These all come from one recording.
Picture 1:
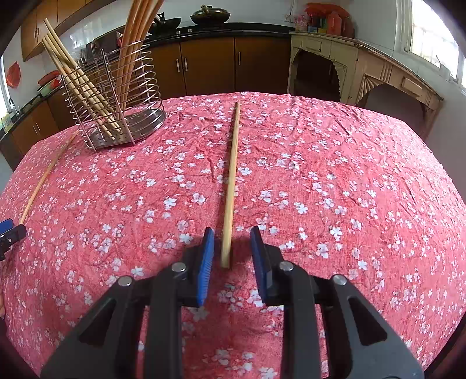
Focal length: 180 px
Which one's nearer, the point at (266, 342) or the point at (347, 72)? Closer: the point at (266, 342)
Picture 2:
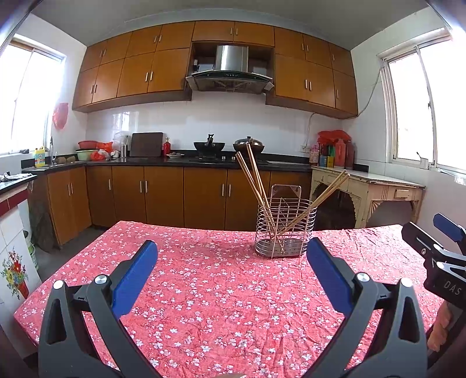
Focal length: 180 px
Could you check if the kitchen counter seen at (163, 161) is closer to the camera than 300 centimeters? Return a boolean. true
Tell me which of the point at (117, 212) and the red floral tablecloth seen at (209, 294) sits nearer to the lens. The closer one is the red floral tablecloth seen at (209, 294).
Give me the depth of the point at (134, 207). I'd estimate 152 centimeters.
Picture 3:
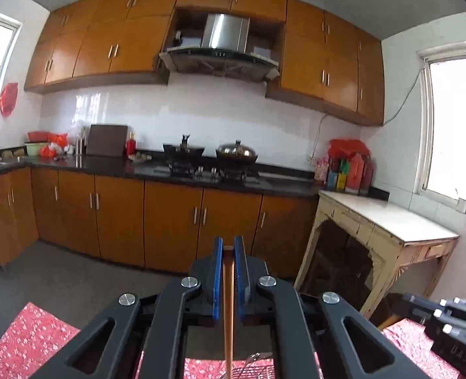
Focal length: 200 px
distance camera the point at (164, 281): 127 centimeters or so.
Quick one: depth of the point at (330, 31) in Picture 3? Roughly 120 centimeters.
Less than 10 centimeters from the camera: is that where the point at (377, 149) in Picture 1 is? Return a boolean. false
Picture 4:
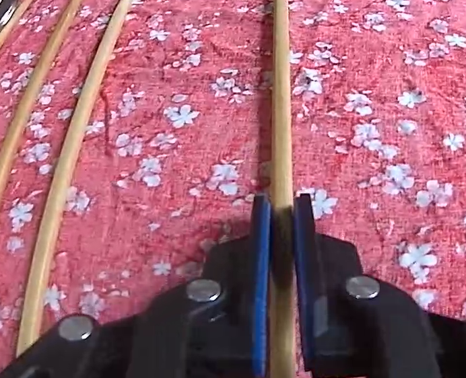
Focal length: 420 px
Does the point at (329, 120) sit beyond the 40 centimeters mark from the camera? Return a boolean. false
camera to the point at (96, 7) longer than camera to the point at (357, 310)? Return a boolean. true
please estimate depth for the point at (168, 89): Its depth is about 17 centimeters.
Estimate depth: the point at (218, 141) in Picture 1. About 20 centimeters from the camera.
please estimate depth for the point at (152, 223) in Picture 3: 123 centimeters.
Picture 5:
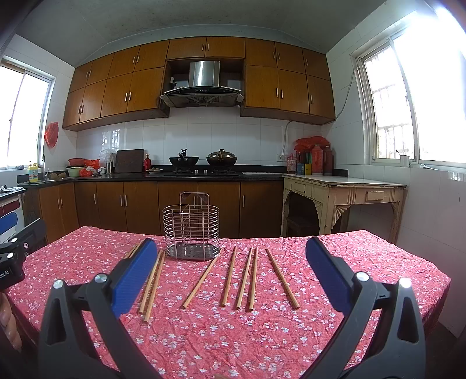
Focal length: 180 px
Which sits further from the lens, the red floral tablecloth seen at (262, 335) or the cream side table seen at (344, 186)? The cream side table is further.
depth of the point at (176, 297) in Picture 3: The camera is 7 centimeters from the point at (176, 297) in Picture 3.
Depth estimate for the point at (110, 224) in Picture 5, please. It's 153 centimeters away.
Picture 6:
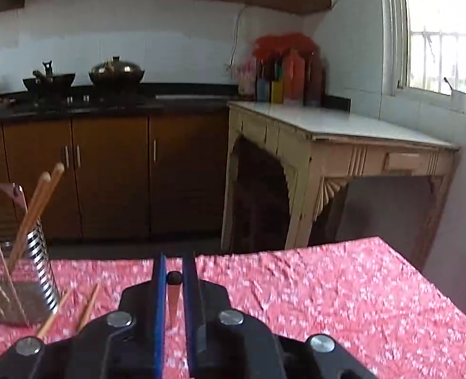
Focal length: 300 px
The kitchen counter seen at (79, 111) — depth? About 120 centimeters from the camera.
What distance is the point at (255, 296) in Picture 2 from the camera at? Estimated at 27 centimeters.
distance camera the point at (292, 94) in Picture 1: Roughly 112 centimeters from the viewpoint.
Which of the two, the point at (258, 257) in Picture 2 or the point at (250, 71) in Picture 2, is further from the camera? Looks like the point at (250, 71) in Picture 2.
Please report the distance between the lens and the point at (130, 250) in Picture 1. About 12 centimeters from the camera.
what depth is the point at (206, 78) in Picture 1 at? 111 centimeters from the camera.
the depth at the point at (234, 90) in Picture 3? I'd say 162 centimeters.
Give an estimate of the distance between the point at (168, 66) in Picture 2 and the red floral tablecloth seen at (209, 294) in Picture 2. Straight line: 196 centimeters.
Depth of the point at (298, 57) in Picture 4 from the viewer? Close to 17 centimeters.
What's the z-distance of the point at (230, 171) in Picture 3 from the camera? Depth: 145 centimeters.
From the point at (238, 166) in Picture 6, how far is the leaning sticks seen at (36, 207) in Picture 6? It comes to 125 centimeters.
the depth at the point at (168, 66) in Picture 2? About 144 centimeters.
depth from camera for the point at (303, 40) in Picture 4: It's roughly 17 centimeters from the lens.
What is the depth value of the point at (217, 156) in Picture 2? The point at (217, 156) in Picture 2 sits about 173 centimeters away.
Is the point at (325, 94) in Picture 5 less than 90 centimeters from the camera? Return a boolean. false
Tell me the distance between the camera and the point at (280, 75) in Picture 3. The depth is 129 centimeters.
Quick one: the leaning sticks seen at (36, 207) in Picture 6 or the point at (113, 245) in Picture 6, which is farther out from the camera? The point at (113, 245) in Picture 6, I'd say.
